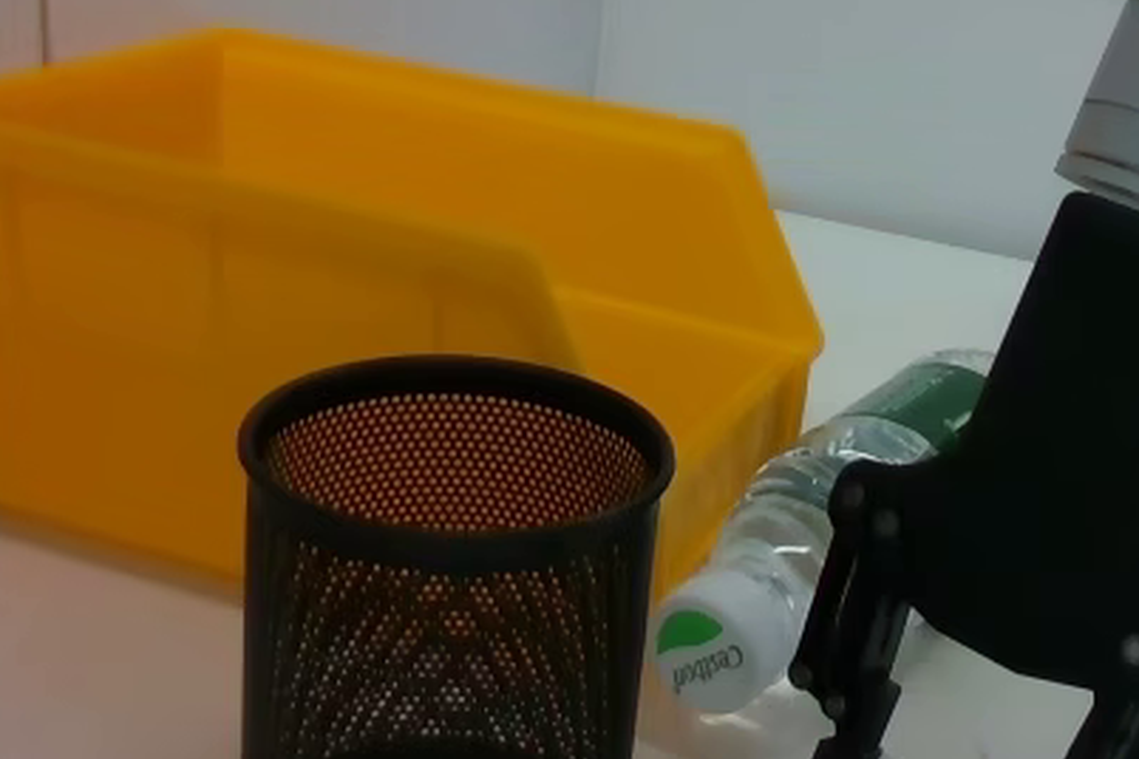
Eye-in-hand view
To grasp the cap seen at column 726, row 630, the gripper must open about 1.4 inches.
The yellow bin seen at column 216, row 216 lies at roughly 16.7 inches from the camera.
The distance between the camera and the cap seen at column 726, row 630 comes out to 15.8 inches.
